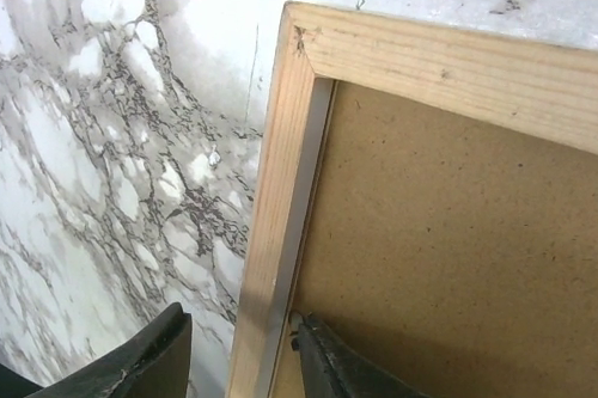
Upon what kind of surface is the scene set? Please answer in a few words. A white and grey marble-patterned surface
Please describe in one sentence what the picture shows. Two dark gripper fingers are positioned on either side of one edge of a light wooden frame holding a brown board, which lies on a white and grey marble-patterned surface.
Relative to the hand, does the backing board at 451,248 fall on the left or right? right
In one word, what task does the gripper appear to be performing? Grasping
